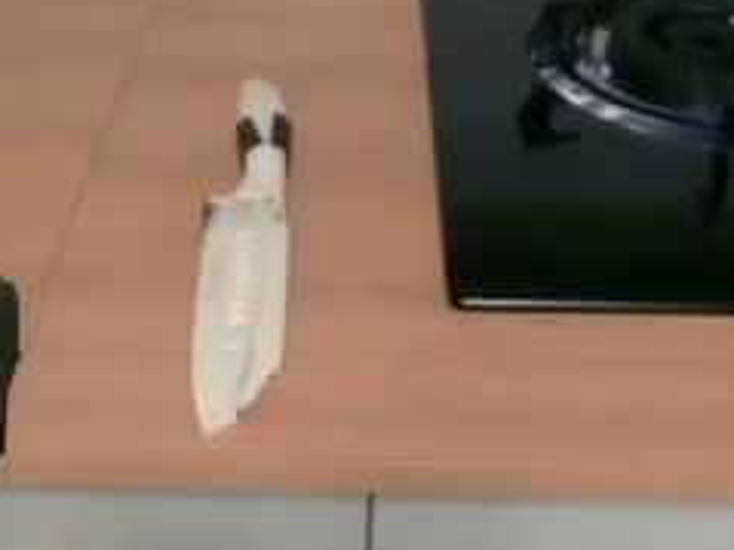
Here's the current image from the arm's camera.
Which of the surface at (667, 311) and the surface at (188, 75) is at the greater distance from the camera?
Probably the surface at (188, 75).

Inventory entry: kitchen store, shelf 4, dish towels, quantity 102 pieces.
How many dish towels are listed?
The inventory lists 102 dish towels.

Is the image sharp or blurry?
Somewhat blurry

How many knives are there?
Just one

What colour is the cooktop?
Black

